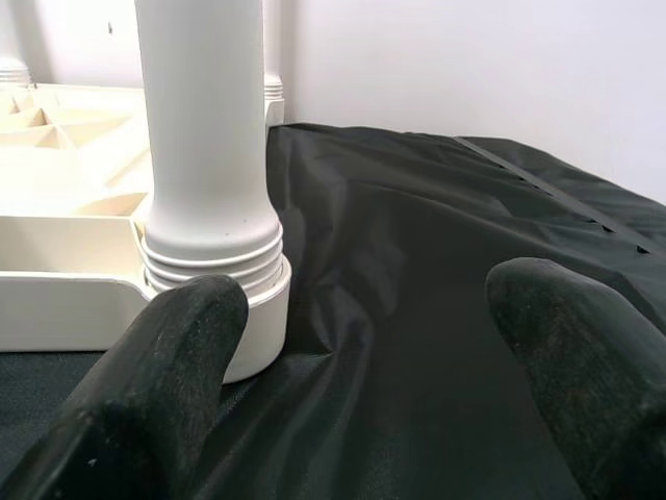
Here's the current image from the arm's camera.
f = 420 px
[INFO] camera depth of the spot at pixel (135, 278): 17.0 centimetres
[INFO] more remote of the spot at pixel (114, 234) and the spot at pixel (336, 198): the spot at pixel (336, 198)
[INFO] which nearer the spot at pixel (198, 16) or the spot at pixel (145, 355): the spot at pixel (145, 355)
